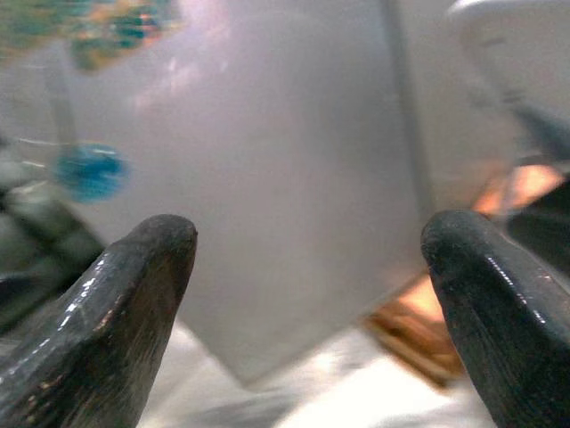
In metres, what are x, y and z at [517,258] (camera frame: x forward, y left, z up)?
(0.071, -0.046, -0.010)

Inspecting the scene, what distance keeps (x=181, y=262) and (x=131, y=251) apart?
0.02m

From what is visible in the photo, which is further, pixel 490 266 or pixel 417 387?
pixel 417 387

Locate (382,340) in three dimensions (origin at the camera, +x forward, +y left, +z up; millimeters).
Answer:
(863, -233, -316)

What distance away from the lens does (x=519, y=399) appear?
0.06 meters

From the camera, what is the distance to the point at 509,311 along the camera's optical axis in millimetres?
66

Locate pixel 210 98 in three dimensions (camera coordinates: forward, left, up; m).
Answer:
(0.347, 0.072, 0.106)

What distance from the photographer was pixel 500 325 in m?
0.07

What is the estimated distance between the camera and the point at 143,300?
0.07 metres

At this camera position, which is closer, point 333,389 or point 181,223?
point 181,223

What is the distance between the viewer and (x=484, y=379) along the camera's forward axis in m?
0.07

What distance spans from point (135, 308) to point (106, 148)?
0.967 feet

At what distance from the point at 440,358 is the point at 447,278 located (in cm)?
77.7

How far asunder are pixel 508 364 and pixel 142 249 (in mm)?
75

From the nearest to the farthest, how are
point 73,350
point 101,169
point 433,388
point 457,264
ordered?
1. point 73,350
2. point 457,264
3. point 101,169
4. point 433,388

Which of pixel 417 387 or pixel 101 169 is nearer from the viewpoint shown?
pixel 101 169

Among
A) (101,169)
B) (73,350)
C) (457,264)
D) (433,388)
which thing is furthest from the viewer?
(433,388)

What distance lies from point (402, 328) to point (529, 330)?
813mm

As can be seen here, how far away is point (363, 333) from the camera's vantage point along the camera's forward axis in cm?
91.0

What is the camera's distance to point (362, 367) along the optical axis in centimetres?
85.2

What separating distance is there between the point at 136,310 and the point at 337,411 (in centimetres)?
87.1

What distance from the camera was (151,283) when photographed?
71 mm

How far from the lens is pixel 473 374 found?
0.08 metres
